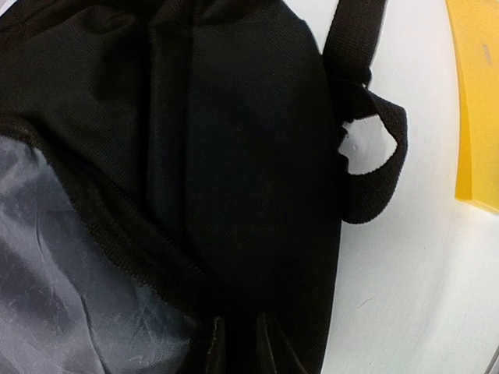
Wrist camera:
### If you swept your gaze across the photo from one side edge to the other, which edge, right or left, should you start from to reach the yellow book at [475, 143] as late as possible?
Left.

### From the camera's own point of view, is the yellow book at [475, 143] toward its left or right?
Right.

